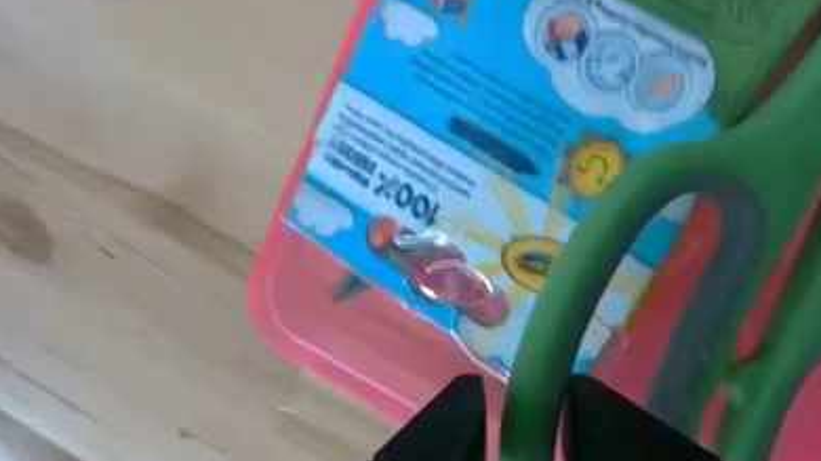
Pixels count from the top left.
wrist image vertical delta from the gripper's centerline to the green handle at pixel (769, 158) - 4 cm up
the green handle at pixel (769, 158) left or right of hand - right
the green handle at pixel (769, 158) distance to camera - 10 cm
